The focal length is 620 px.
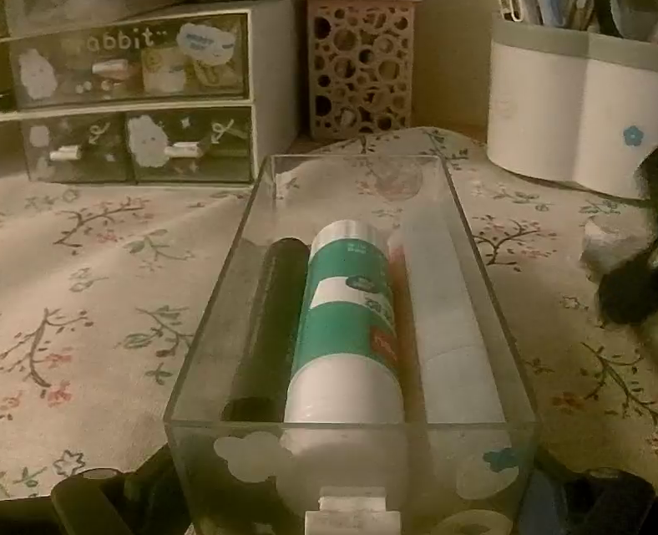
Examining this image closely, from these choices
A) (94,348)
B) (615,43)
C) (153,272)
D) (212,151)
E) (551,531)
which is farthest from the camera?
(212,151)

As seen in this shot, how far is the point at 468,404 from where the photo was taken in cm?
13.0

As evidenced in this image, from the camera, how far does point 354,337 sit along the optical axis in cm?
15.6

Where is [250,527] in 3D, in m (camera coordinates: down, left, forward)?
(0.054, 0.017, 0.121)

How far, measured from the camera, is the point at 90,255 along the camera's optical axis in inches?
10.22

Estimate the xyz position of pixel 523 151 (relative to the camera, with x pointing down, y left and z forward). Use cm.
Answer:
(-6.5, -10.7, 33.0)

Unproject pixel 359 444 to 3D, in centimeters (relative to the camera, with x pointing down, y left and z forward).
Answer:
(3.2, -0.5, 11.0)

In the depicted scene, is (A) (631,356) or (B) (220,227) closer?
(A) (631,356)

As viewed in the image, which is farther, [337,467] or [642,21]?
[642,21]

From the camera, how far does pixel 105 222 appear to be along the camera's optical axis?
0.29m

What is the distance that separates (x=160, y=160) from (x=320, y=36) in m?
0.13

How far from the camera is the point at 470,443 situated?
0.11 metres

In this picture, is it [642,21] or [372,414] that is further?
[642,21]

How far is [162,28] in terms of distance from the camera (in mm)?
293

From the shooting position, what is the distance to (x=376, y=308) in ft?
0.56

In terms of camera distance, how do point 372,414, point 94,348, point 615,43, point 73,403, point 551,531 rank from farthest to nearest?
point 615,43, point 94,348, point 73,403, point 372,414, point 551,531

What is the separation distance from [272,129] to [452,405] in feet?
0.80

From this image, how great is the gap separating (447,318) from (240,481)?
73 mm

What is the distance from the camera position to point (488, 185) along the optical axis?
0.34m

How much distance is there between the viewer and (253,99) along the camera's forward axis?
0.31 metres

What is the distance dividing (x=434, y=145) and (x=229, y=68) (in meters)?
0.13

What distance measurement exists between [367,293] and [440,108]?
11.81 inches

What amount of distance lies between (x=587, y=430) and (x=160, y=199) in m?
0.23
